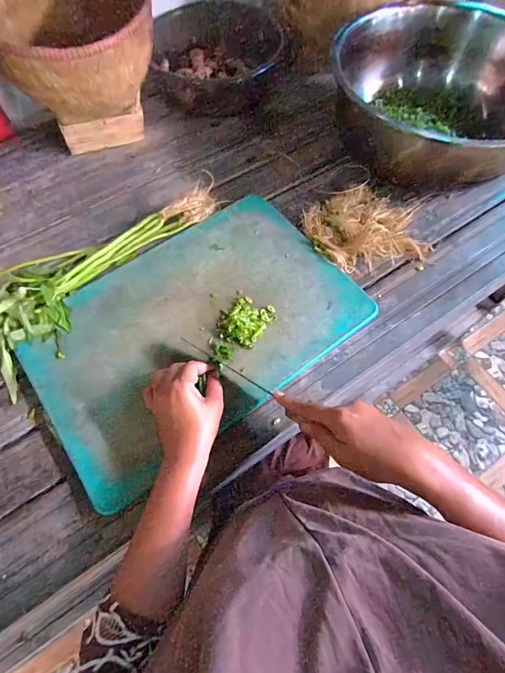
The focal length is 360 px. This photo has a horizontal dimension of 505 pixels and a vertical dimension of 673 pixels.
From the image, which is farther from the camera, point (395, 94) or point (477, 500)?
point (395, 94)

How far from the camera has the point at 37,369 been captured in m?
0.476

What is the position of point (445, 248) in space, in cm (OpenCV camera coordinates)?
(30.8, -14.1, 56.8)

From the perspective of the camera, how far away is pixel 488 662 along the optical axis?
0.546 ft

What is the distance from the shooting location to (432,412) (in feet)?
4.604

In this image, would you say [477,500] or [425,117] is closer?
[477,500]

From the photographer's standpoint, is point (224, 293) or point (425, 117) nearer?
point (224, 293)

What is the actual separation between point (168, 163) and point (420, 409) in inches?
49.76

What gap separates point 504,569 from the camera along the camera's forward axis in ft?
0.697

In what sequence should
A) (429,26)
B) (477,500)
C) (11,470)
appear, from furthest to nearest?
(429,26) → (11,470) → (477,500)

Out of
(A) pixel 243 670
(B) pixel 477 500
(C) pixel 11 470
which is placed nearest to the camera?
(A) pixel 243 670

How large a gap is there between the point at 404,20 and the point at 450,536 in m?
0.762

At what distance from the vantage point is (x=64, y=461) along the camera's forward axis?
434 mm

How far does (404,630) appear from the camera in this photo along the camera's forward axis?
190 millimetres

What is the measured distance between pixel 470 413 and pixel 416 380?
0.765 feet

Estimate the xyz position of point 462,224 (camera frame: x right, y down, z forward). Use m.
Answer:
(0.352, -0.188, 0.596)

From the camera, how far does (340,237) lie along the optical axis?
559mm

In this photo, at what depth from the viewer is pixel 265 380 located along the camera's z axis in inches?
18.54

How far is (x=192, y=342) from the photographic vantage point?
19.31 inches

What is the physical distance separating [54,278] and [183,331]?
209 mm

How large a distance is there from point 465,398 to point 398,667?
146.9cm

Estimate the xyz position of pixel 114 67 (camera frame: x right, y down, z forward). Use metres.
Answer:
(-0.200, -0.391, 0.519)

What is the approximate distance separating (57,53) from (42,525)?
0.598 metres
